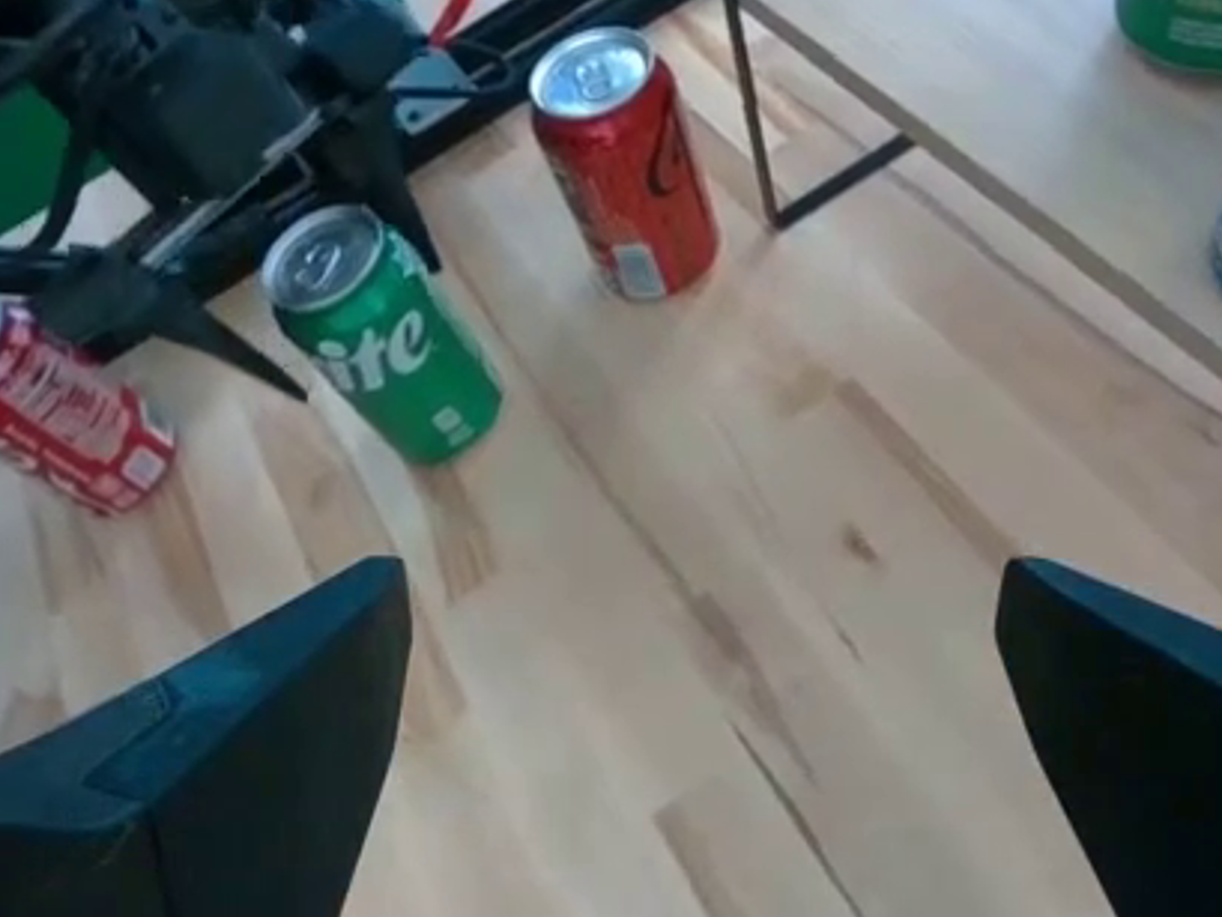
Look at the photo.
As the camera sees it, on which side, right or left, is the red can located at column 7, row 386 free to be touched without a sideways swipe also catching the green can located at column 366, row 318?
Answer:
left
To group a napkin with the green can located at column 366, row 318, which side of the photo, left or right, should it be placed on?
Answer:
left
